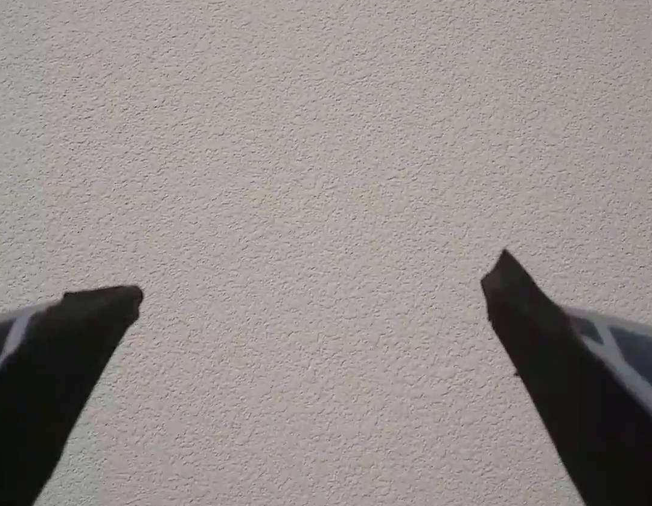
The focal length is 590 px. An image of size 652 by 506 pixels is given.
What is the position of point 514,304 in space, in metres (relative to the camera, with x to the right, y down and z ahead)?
(0.032, 0.009, 0.103)

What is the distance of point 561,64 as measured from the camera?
0.441 m

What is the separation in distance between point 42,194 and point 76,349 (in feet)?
1.040

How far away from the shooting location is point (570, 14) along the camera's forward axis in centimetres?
44.9

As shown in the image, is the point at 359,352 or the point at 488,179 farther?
the point at 488,179

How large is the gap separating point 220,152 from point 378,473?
23.1cm

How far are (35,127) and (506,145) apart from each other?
336mm

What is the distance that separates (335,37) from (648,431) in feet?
1.279

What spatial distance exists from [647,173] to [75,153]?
0.421m

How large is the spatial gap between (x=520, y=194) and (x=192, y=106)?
9.57 inches

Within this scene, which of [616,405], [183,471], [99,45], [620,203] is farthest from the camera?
[620,203]

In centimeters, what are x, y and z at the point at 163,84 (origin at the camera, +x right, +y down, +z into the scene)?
(-11.5, -11.6, 39.7)

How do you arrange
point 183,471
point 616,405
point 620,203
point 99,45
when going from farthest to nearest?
point 620,203 → point 99,45 → point 183,471 → point 616,405

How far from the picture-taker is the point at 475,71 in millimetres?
430

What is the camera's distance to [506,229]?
417 mm

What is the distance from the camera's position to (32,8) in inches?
15.42

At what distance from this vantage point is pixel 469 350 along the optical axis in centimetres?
40.1

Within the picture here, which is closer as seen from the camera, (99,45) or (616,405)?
(616,405)

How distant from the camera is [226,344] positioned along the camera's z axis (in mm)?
381

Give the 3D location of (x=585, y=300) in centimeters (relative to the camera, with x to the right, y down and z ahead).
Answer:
(18.2, 3.6, 41.7)

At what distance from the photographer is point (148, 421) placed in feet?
1.211

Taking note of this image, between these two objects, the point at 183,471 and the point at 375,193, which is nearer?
the point at 183,471

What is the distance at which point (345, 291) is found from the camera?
396mm
